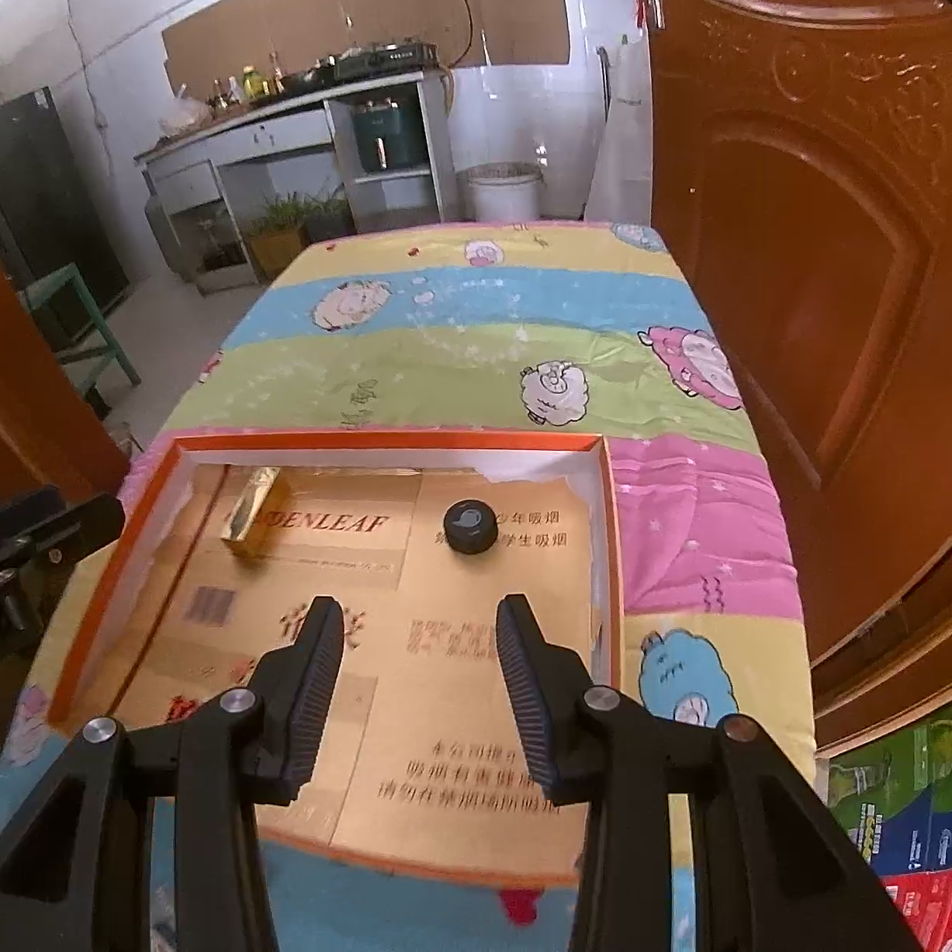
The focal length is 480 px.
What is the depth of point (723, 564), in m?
0.225
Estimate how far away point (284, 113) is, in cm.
122.9
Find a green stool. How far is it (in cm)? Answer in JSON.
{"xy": [38, 292], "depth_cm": 102.7}
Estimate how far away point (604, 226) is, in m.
0.522
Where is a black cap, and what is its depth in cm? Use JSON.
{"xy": [469, 523], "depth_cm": 25.6}
